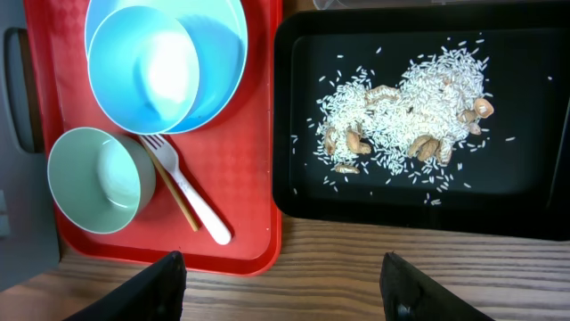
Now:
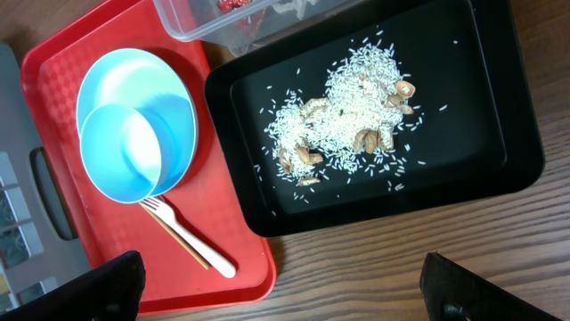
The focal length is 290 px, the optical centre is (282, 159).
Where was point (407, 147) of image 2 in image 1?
[459, 166]
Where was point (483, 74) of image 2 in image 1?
[561, 119]
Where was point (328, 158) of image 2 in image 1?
[376, 152]
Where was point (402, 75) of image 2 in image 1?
[484, 93]
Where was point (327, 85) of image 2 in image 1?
[404, 76]
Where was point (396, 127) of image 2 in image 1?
[457, 143]
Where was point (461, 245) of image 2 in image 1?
[471, 272]
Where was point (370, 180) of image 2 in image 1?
[410, 187]
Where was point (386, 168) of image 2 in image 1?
[431, 180]
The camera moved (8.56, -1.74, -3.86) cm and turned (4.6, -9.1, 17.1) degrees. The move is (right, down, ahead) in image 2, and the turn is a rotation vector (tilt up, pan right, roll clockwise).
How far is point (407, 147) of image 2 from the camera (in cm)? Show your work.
Same point in image 1: (459, 166)
Lens distortion: small
Corrected for the turn = (459, 166) rotated by (-4.6, 9.1, -17.1) degrees = (525, 125)
Parallax in x = 525 - 407 = 118 px
Pixels from centre = 525 - 282 = 243 px
Depth = (focal length × move right - pixels from centre × move ahead) / parallax = (290 × 8.56 - 243 × (-3.86)) / 118 = (2482.4 - (-937.98)) / 118 = 3420.38 / 118 = 29.0 cm
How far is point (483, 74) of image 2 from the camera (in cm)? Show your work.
Same point in image 1: (561, 119)
Lens distortion: small
Corrected for the turn = (561, 119) rotated by (-4.6, 9.1, -17.1) degrees = (631, 36)
Parallax in x = 631 - 483 = 148 px
Pixels from centre = 631 - 282 = 349 px
Depth = (focal length × move right - pixels from centre × move ahead) / parallax = (290 × 8.56 - 349 × (-3.86)) / 148 = (2482.4 - (-1347.14)) / 148 = 3829.54 / 148 = 25.9 cm
